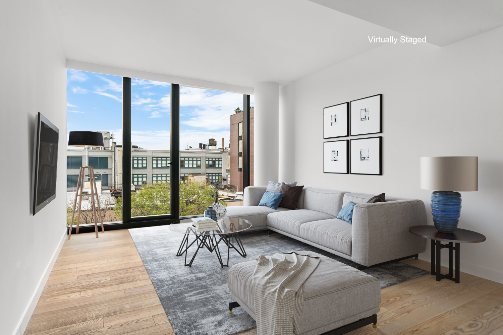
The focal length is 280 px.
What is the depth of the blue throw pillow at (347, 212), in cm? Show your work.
Endpoints: (350, 201), (344, 220)
Actual size ≈ 26.3 cm
Apparent size = √((350 − 344)² + (220 − 201)²) = 20 px
Depth = focal length × actual size ÷ apparent size = 280 × 26.3 ÷ 20 = 368.2 cm
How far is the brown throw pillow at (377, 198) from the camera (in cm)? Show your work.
Endpoints: (366, 202), (385, 200)
Actual size ≈ 22.6 cm
Apparent size = √((385 − 366)² + (202 − 200)²) = 19 px
Depth = focal length × actual size ÷ apparent size = 280 × 22.6 ÷ 19 = 333.1 cm
